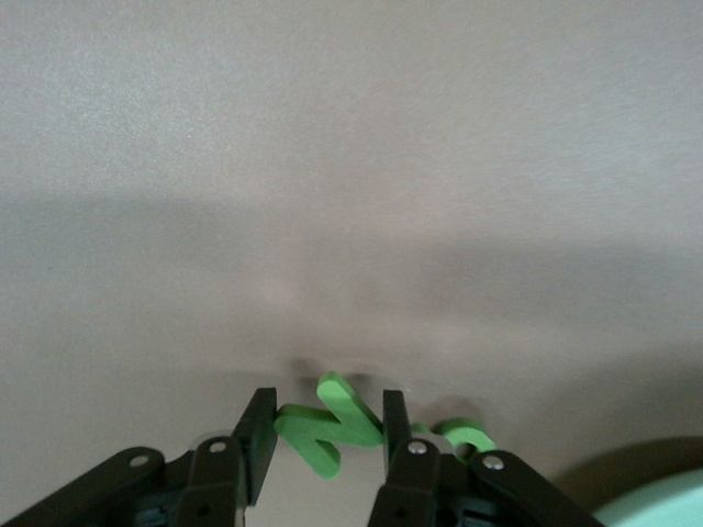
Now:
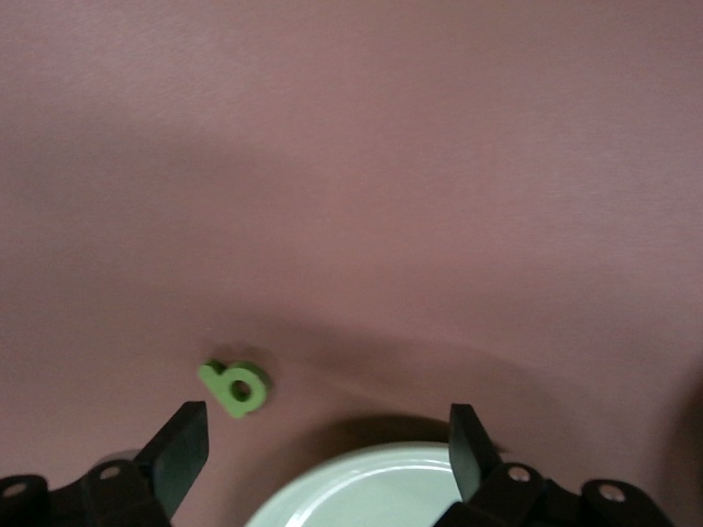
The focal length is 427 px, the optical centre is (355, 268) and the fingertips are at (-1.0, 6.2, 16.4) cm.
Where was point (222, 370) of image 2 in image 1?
[440, 433]
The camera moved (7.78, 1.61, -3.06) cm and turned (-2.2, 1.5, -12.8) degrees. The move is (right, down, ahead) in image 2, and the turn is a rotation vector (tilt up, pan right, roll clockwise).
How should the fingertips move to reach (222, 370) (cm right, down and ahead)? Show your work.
In image 1: (440, 433)
Lens distortion: small
Corrected for the turn = (440, 433) rotated by (2.2, -1.5, 12.8) degrees = (391, 427)
Disparity in x = 391 − 222 = 169 px
Pixels from centre = 391 − 355 = 36 px
Depth = (focal length × move right − pixels from centre × move ahead) ÷ disparity = (427 × 7.78 − 36 × (-3.06)) ÷ 169 = (3322.06 − (-110.16)) ÷ 169 = 3432.22 ÷ 169 = 20.3 cm
Right of the camera = (x − centre x) × depth ÷ focal length = (222 − 355) × 20.3 ÷ 427 = -6.3 cm
Down from the camera = (y − centre y) × depth ÷ focal length = (370 − 268) × 20.3 ÷ 427 = 4.8 cm
From the fingertips = (right, down, depth) − fingertips = (-6.3, 4.8, 20.3) − (-1.0, 6.2, 16.4) = (-5.3, -1.4, 3.9) cm
Is that point where the fingertips would close? no
